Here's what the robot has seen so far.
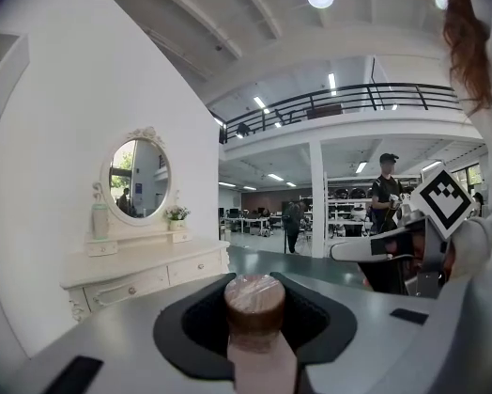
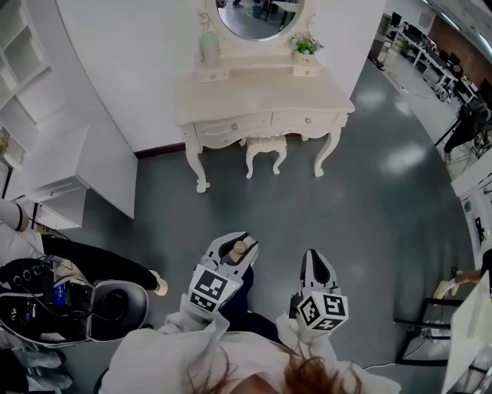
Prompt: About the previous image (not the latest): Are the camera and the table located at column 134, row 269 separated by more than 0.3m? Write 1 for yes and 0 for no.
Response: 1

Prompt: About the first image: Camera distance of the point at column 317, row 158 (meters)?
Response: 2.60m

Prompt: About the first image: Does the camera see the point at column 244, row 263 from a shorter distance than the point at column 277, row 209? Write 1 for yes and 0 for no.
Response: 1

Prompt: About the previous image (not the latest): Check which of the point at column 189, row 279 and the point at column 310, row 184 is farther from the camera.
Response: The point at column 310, row 184

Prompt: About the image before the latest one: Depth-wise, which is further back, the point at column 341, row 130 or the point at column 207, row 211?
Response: The point at column 341, row 130

